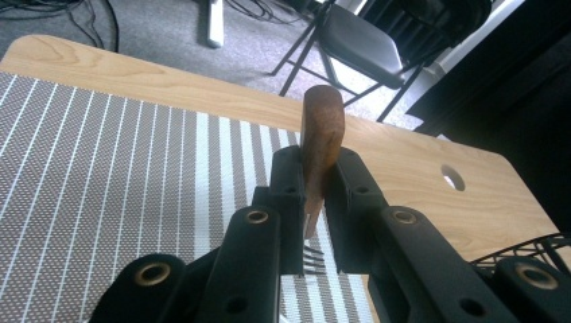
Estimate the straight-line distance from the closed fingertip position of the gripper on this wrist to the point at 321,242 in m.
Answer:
0.171

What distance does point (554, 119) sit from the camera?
1220 millimetres

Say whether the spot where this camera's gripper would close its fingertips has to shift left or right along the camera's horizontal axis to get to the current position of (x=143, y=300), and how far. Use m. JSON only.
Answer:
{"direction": "left", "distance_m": 0.034}

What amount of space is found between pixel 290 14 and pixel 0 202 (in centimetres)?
206.4

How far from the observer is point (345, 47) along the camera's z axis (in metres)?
0.986

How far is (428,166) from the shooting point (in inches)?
17.43

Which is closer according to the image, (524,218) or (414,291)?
(414,291)

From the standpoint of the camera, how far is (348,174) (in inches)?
3.40

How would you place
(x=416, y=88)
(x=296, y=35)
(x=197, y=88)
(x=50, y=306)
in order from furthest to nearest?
1. (x=416, y=88)
2. (x=296, y=35)
3. (x=197, y=88)
4. (x=50, y=306)

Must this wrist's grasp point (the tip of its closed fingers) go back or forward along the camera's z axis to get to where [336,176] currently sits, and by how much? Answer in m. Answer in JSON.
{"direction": "back", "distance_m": 0.023}

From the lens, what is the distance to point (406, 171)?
0.405 meters

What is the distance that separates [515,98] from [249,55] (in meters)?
1.283

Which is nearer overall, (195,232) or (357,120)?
(195,232)

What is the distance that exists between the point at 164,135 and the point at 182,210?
2.92 inches

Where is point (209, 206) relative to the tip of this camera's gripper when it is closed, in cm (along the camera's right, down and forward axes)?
(-7.2, 2.9, 12.6)

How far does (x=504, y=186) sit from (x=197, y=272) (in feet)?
2.051

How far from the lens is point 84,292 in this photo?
0.171 m

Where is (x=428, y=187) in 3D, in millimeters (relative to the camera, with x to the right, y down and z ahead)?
(201, 36, 408)

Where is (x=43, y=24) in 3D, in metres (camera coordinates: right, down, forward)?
(-0.846, -0.480, 1.016)

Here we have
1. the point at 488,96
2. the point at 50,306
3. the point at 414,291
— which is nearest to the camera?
the point at 414,291

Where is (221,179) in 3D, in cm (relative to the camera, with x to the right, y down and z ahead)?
(-5.7, 1.6, 26.0)

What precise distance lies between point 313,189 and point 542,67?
5.446ft

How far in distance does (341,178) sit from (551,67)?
5.481ft

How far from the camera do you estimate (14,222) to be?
17.6 centimetres

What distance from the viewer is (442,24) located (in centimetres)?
89.2

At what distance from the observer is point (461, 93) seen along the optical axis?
1368mm

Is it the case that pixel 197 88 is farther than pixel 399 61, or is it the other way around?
pixel 399 61
